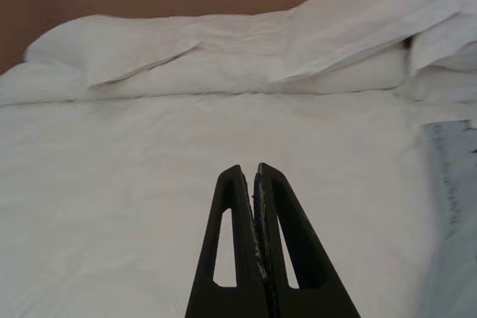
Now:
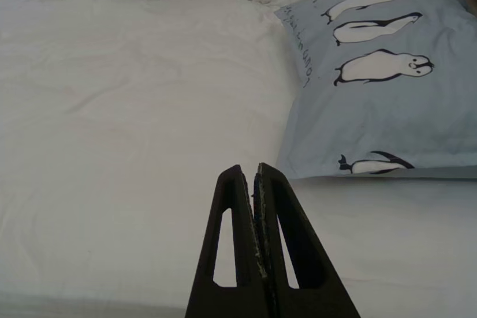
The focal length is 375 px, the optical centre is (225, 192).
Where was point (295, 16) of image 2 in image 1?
[444, 139]
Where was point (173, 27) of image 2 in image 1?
[319, 132]
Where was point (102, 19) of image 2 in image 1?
[257, 122]
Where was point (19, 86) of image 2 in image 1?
[191, 198]
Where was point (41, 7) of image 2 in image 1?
[208, 108]
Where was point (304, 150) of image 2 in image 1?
out of view
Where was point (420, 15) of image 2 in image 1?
out of view
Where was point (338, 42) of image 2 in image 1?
out of view
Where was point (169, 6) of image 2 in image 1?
[316, 106]
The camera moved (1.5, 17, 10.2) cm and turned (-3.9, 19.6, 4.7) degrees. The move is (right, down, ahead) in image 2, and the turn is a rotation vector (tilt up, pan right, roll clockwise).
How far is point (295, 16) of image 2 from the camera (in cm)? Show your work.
Match in image 1: (444, 139)
Lens distortion: small
Without the rotation = (444, 139) rotated by (3.9, -19.6, -4.7) degrees = (292, 110)
Shift in y = 110 - 16 = 94 px
Pixels from centre = 110 - 192 = -82 px
Depth = (focal length * move down - pixels from centre * move ahead) / shift = (375 * 17 - (-82) * 10.2) / 94 = (6375 - (-836.4)) / 94 = 7211.4 / 94 = 76.7 cm
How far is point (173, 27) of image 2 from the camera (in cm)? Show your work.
Match in image 1: (319, 132)
Lens distortion: small
Without the rotation = (319, 132) rotated by (3.9, -19.6, -4.7) degrees = (183, 105)
Shift in y = 105 - 27 = 78 px
Pixels from centre = 105 - 192 = -87 px
Depth = (focal length * move down - pixels from centre * move ahead) / shift = (375 * 17 - (-87) * 10.2) / 78 = (6375 - (-887.4)) / 78 = 7262.4 / 78 = 93.1 cm
